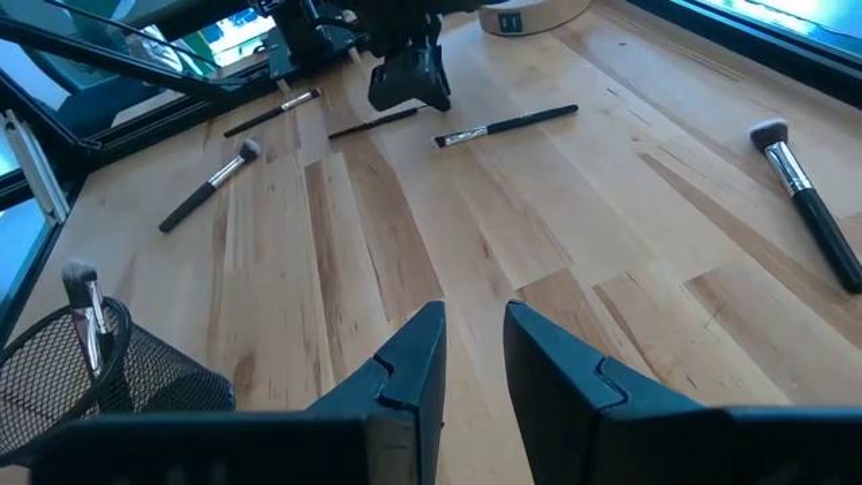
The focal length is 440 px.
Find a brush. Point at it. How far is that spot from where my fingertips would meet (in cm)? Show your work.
Where the fingertips would meet: at (482, 317), depth ≈ 10.9 cm
Brush: at (249, 150), depth ≈ 49.8 cm
Ahead = object depth - fingertip depth = 49.8 - 10.9 = 38.9 cm
Right of the fingertips ≈ -22.9 cm
Down from the fingertips ≈ -12.4 cm
Distance = sqrt(ahead^2 + right^2 + down^2) = sqrt(38.9^2 + (-22.9)^2 + (-12.4)^2) = 46.8 cm
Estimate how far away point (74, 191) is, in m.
0.58
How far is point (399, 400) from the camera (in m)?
0.06
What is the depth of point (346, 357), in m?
0.29
